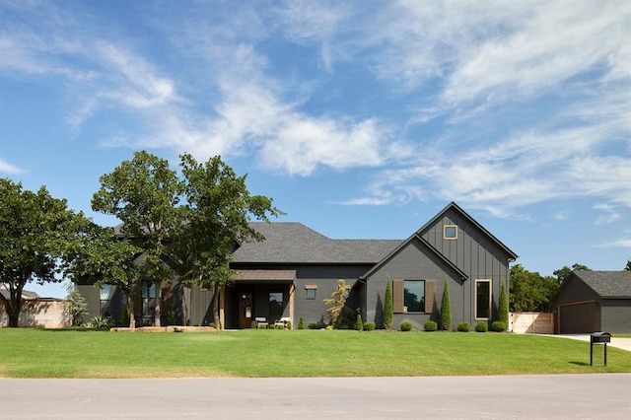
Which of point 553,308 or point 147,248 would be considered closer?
point 147,248

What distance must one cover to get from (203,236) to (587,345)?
1862cm

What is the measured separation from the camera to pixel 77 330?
30094 millimetres

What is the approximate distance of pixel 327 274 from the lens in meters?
36.4

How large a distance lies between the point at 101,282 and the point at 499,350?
750 inches

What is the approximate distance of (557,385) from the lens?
14.6 meters

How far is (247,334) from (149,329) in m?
5.59

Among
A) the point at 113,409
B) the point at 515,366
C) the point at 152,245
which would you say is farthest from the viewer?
the point at 152,245

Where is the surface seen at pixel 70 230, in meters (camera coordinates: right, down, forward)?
(-12.60, 1.04, 31.36)

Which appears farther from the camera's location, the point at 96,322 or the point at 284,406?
the point at 96,322

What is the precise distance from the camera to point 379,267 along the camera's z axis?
32.9 m

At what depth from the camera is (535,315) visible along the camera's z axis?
39312mm

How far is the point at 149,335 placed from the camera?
26.4 m

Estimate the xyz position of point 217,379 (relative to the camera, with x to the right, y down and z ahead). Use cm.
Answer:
(-244, 420, 1516)

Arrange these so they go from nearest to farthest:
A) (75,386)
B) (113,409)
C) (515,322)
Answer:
(113,409) < (75,386) < (515,322)

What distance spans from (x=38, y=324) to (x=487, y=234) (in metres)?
27.0

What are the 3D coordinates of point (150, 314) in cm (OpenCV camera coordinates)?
(-962, 606, 3553)

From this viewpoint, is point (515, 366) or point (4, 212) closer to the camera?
point (515, 366)

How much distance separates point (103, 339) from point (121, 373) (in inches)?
363

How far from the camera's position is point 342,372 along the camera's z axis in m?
16.8

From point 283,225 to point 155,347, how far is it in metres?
20.0

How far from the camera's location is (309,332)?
2850 cm

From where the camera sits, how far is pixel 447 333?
94.6 ft
